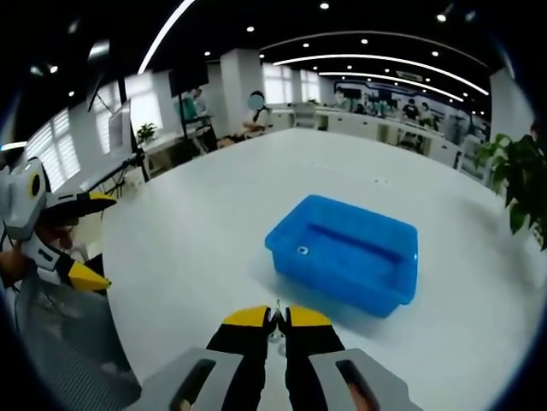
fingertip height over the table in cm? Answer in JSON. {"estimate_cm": 6.4}
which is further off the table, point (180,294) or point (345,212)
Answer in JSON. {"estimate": "point (345,212)"}
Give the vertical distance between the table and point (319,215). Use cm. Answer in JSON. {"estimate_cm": 2.7}
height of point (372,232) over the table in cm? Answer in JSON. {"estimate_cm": 2.7}
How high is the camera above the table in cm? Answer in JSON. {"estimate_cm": 18.9}
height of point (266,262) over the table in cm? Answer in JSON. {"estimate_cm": 0.0}
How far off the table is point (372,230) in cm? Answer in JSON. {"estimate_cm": 3.0}
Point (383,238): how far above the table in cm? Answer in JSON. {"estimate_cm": 2.3}
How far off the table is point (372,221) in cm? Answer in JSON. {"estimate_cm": 4.3}
